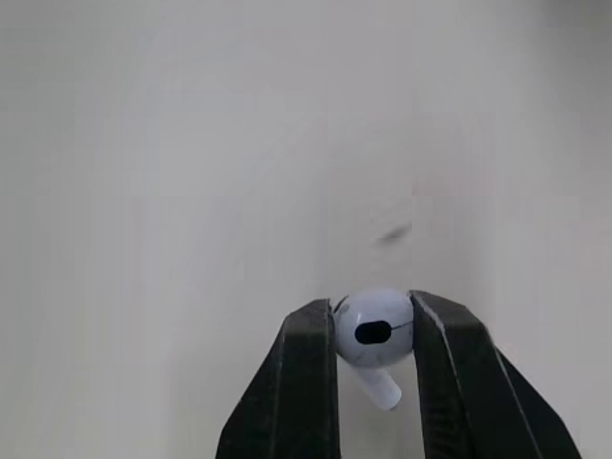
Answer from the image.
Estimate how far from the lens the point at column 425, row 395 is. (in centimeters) ~8.0 cm
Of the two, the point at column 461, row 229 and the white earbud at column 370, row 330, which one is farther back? The point at column 461, row 229
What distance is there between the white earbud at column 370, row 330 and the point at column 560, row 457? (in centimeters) ~3.9 cm
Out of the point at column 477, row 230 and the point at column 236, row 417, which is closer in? The point at column 236, row 417
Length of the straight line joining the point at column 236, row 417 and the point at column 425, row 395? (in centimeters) ~3.2 cm
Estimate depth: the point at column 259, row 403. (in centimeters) ~6.8 cm
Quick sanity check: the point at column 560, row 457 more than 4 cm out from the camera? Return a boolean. True
